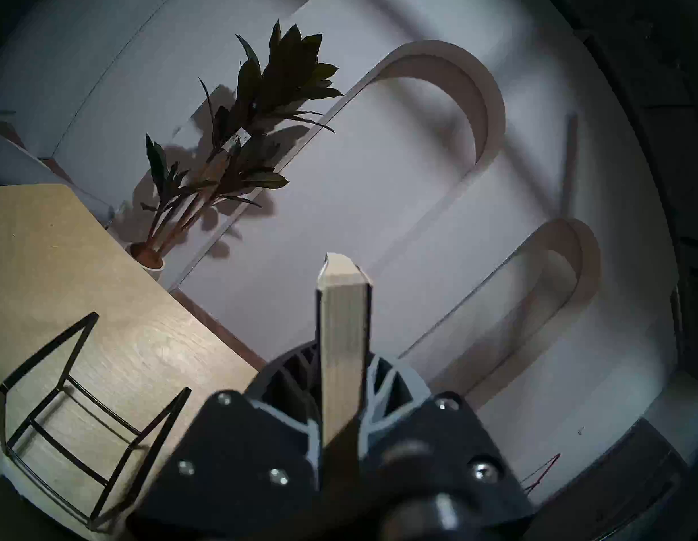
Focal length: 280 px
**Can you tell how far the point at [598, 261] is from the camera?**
5.5 ft

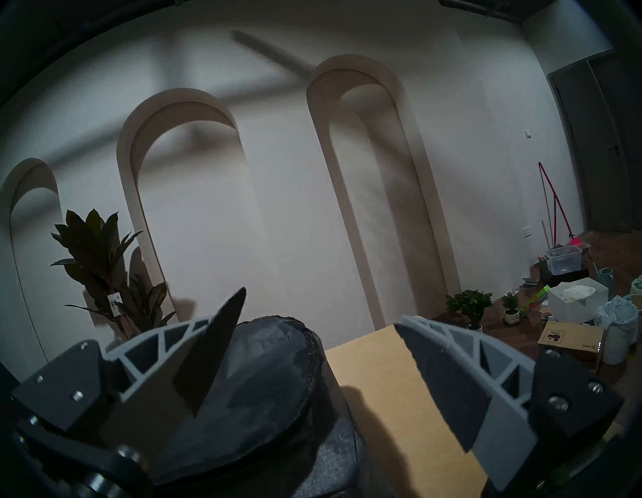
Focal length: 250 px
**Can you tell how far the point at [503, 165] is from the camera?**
6.3 ft

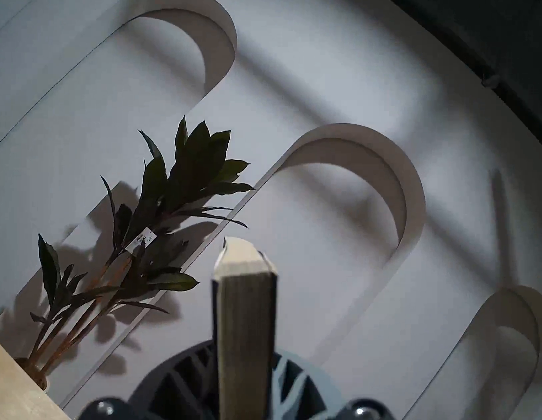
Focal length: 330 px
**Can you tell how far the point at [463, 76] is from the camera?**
6.3 ft

